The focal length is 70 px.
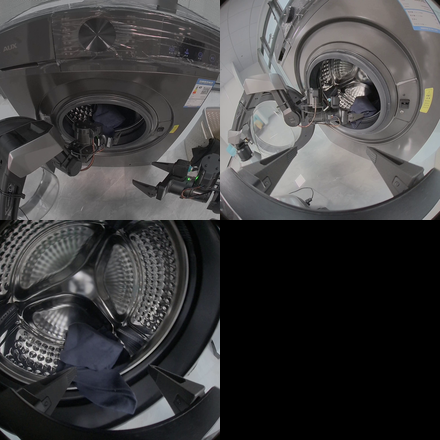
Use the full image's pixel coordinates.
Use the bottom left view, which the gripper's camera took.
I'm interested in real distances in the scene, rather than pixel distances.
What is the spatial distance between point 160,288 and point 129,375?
276 mm

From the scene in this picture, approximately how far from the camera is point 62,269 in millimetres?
151

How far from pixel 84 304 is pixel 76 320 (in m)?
0.068

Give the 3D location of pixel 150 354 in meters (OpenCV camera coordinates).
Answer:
(0.079, 0.048, 0.128)

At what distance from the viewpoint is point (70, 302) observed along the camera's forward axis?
22.0cm

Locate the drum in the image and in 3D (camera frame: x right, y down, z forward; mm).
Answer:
(59, 277), at (-146, -152, 159)

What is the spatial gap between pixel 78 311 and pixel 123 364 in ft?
0.733

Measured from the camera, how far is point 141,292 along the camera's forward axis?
286 mm

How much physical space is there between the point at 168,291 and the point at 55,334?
43.6 centimetres

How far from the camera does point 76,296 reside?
210 mm

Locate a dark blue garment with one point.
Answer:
[93, 349]

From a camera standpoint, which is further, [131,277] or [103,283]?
[131,277]

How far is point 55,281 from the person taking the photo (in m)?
0.162

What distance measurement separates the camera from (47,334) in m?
0.239

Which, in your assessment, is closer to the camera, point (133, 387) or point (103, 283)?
point (133, 387)

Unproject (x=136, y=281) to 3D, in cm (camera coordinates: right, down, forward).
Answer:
(11.8, -21.3, 28.0)

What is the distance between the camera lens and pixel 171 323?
114 mm

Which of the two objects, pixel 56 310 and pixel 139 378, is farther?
pixel 56 310

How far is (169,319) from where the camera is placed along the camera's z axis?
127 mm
